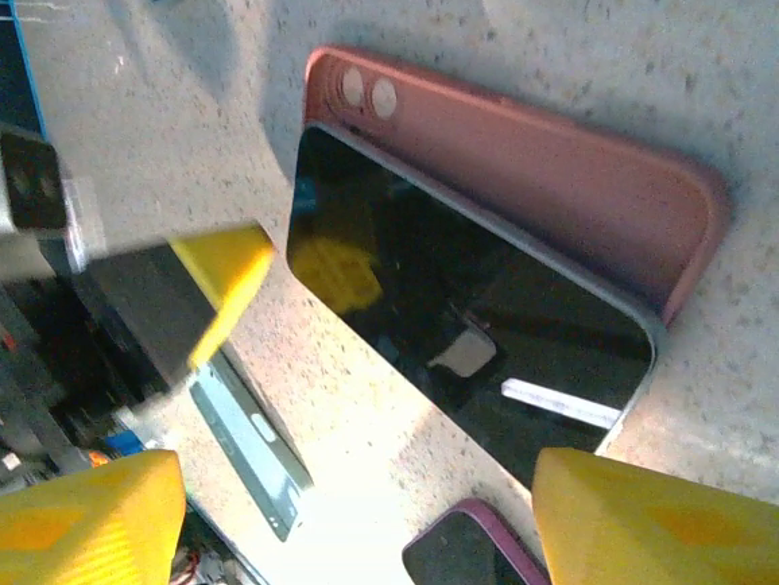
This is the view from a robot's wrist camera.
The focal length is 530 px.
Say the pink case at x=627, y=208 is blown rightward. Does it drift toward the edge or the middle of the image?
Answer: the edge
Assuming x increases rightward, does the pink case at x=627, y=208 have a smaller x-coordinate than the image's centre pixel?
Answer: no
